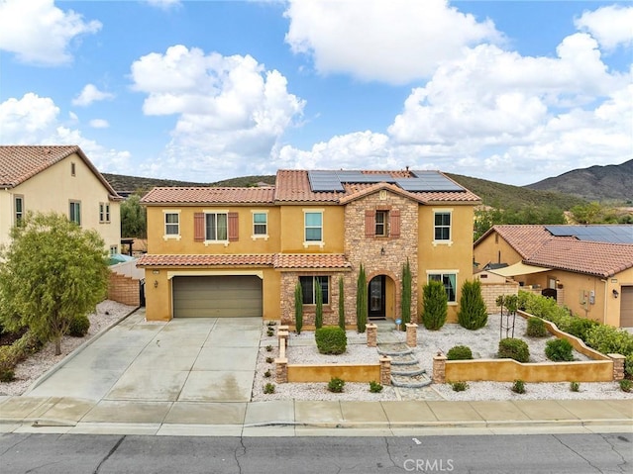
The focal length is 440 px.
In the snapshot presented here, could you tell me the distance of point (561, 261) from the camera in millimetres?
24796

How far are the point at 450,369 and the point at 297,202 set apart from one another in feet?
32.6

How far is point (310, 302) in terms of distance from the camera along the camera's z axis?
20.2 metres

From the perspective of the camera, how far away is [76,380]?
1387 cm

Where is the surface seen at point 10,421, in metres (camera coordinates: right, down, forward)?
(-7.66, 4.61, 11.12)

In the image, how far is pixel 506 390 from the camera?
13.6 metres

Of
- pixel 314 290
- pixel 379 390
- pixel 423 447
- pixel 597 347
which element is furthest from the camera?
pixel 314 290

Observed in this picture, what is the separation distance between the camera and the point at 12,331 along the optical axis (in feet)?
54.8

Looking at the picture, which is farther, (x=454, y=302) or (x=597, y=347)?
(x=454, y=302)

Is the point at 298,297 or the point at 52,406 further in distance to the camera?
the point at 298,297

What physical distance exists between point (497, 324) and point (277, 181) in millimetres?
12825

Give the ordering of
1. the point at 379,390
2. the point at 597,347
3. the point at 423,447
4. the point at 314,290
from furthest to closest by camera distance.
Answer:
the point at 314,290 → the point at 597,347 → the point at 379,390 → the point at 423,447

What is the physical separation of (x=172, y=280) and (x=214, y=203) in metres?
4.37

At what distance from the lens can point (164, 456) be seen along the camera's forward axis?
9.80m

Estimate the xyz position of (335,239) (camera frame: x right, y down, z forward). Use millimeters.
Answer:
(875, 138, 20673)

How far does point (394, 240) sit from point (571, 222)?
48.0 metres

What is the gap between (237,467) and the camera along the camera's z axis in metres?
9.47

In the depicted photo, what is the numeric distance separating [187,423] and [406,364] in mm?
7533

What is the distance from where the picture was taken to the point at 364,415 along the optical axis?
11.8 metres

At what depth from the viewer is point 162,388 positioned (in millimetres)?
13456

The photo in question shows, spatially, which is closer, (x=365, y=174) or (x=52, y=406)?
(x=52, y=406)

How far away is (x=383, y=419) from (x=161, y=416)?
5835 mm

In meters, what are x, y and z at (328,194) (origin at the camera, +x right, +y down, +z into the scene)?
(0.56, -2.00, 20.91)
